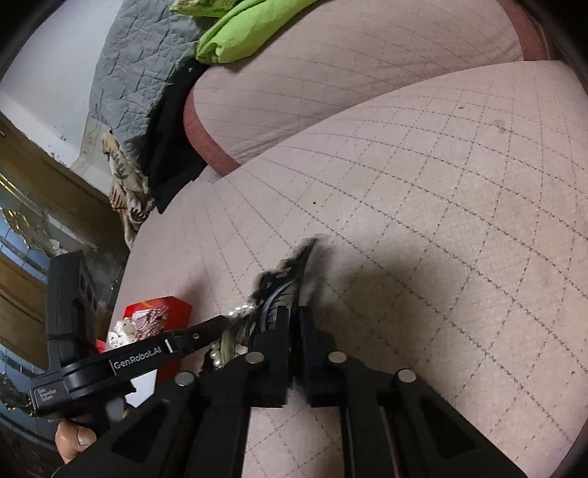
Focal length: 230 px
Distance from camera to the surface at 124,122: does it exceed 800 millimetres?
No

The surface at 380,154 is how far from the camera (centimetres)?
Around 18.7 centimetres

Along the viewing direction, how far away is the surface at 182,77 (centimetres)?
Around 37.8 centimetres

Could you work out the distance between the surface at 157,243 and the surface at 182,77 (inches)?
Around 16.9 inches

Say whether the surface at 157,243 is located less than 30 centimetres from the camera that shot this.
No

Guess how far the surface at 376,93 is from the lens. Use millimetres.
Around 261 millimetres

